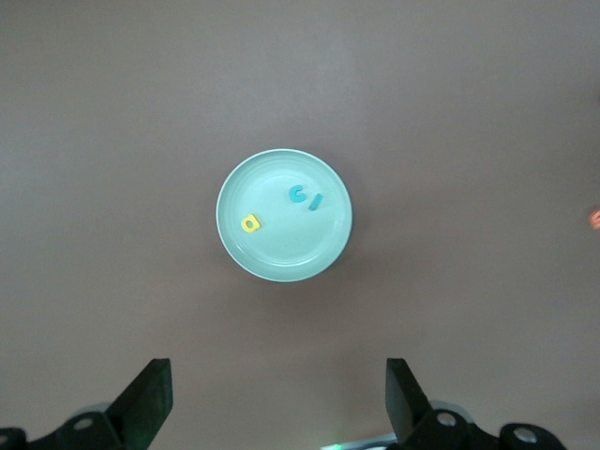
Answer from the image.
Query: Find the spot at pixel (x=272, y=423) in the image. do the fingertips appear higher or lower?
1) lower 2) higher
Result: 2
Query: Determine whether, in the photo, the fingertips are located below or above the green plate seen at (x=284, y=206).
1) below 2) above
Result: 1
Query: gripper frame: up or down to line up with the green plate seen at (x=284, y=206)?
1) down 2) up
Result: 2
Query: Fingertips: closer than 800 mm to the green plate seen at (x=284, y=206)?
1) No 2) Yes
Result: 2
